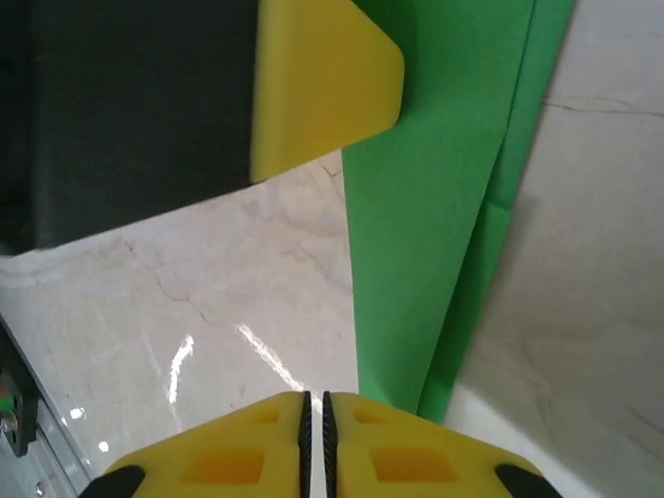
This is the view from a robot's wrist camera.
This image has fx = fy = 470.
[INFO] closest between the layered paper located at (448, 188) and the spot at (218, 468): The spot at (218, 468)
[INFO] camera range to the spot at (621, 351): 0.084 m
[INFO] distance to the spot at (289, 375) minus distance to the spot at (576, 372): 0.051 m
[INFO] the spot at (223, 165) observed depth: 0.070 m
